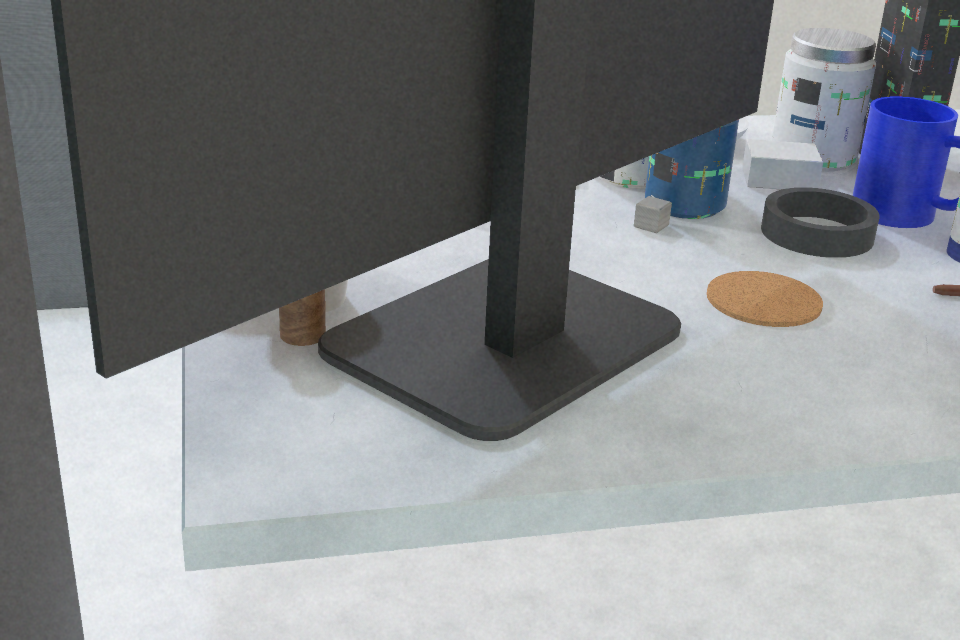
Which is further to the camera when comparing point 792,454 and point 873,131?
point 873,131

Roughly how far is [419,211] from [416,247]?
0.023m

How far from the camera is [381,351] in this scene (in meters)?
0.806

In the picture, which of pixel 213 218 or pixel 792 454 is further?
pixel 792 454

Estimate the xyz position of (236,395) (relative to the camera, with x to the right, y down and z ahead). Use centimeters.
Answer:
(-15.4, 4.8, 76.9)

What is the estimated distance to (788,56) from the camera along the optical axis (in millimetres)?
1154

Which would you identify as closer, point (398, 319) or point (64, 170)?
point (398, 319)

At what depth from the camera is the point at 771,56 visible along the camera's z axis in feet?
5.501

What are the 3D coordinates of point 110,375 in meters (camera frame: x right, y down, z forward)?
(-0.179, 0.027, 0.591)

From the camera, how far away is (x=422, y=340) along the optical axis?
82.2 centimetres

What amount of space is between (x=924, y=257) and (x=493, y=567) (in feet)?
2.910

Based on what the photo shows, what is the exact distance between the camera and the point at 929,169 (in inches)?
40.66

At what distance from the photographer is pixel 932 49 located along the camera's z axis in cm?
109.3

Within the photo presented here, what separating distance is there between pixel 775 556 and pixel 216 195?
134.9cm

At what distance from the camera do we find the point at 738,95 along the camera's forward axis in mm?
972

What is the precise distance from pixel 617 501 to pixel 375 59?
0.283m

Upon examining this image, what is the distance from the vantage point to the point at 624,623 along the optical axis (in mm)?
1623

